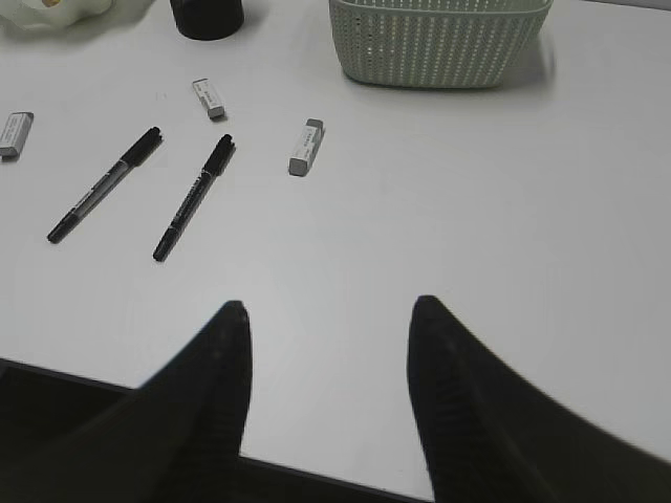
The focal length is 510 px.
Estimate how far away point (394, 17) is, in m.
0.456
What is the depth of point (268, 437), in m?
0.326
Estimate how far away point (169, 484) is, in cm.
6.3
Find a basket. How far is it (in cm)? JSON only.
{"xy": [440, 42], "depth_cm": 47.2}
